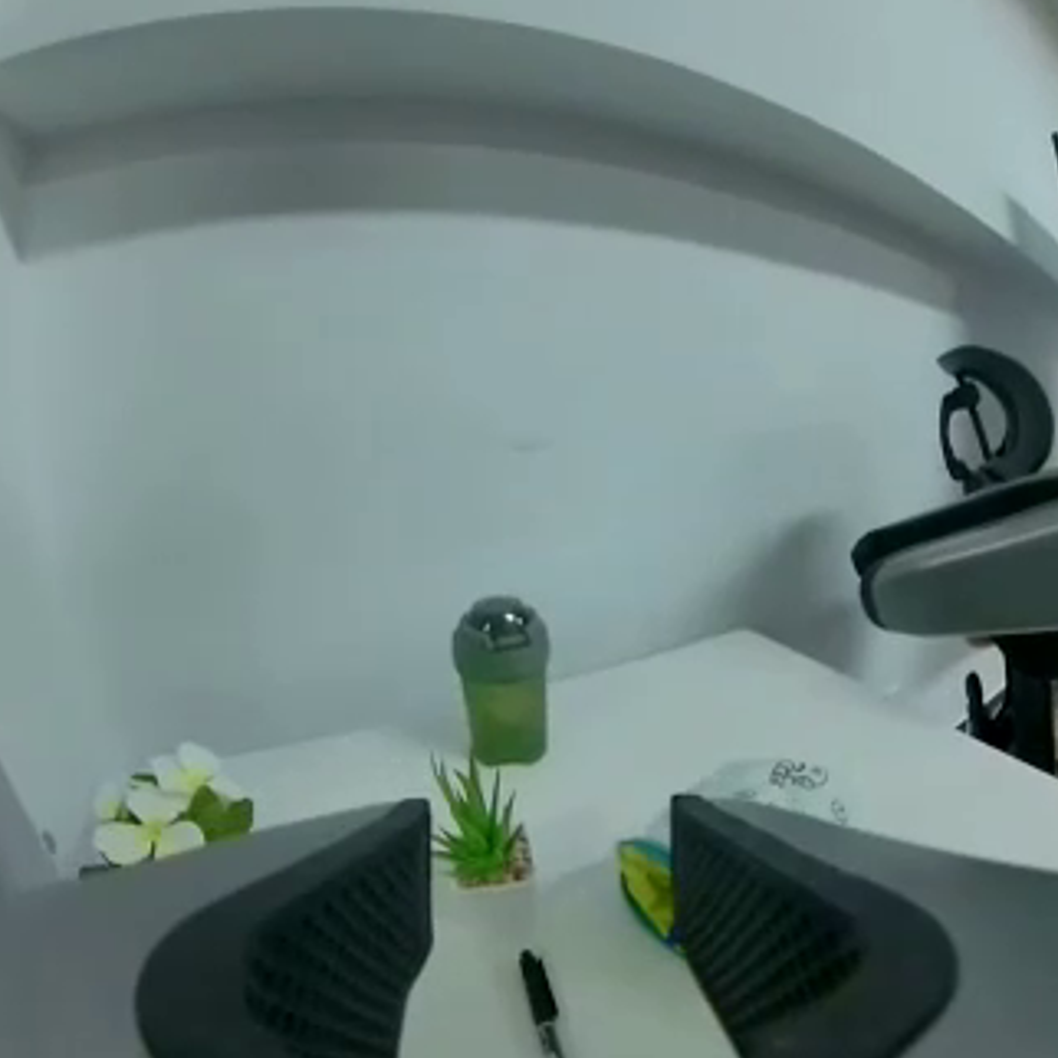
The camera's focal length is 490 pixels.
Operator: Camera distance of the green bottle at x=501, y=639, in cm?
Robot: 40.6 centimetres
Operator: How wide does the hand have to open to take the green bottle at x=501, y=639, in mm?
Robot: 71 millimetres
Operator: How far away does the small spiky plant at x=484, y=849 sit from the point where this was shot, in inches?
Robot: 10.8 inches
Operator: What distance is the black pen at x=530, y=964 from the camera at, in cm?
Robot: 24.8 centimetres
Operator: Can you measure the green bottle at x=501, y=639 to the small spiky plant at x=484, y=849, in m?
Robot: 0.172 metres
